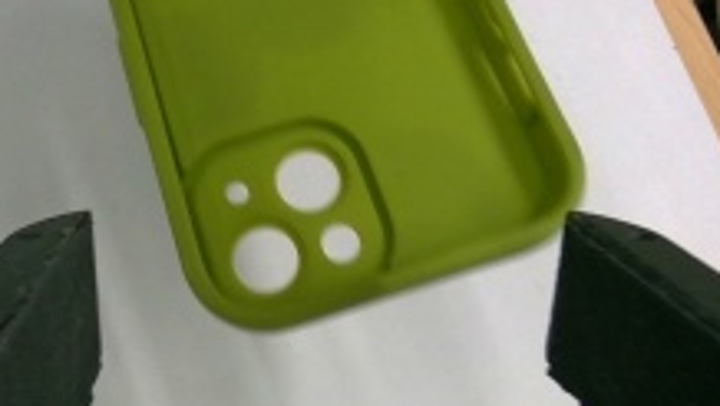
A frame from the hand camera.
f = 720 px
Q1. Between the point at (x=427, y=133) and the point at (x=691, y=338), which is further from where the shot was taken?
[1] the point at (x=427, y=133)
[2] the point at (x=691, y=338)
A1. 1

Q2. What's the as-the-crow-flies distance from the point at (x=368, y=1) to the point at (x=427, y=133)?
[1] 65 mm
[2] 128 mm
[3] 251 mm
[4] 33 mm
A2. 4

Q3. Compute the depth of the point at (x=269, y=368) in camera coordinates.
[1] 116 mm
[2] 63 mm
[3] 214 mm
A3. 3

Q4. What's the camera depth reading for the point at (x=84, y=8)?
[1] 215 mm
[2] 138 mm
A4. 1

